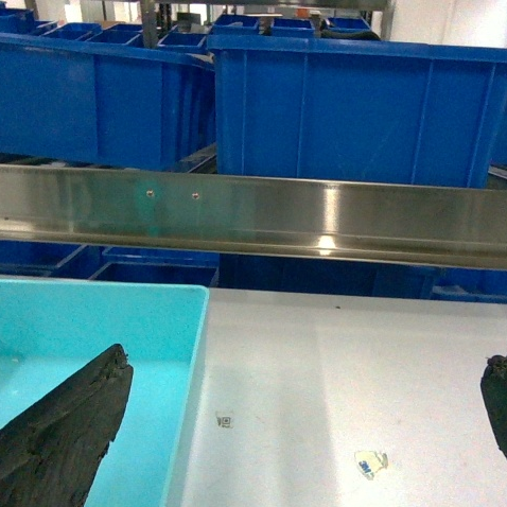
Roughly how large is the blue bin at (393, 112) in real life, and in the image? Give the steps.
True span ≈ 32.0 cm
Opposite edges: (216, 103), (500, 118)
Span in pixels = √((500 − 216)² + (118 − 103)²) = 284 px
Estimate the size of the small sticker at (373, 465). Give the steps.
True span ≈ 2.6 cm
Opposite edges: (357, 465), (387, 465)
Span in pixels = 387 − 357 = 30 px
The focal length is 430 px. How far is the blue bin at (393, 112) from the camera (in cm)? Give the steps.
Distance from the camera = focal length × true span / span in pixels = 430 × 32.0 / 284 = 48.5 cm
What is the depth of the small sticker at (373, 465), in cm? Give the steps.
Distance from the camera = focal length × true span / span in pixels = 430 × 2.6 / 30 = 37.3 cm
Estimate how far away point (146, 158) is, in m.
0.66
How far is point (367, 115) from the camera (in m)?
0.48
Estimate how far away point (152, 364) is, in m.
0.47
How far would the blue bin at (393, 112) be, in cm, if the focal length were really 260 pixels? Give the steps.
Distance from the camera = focal length × true span / span in pixels = 260 × 32.0 / 284 = 29.3 cm
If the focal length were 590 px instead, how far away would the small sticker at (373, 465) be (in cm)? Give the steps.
Distance from the camera = focal length × true span / span in pixels = 590 × 2.6 / 30 = 51.1 cm
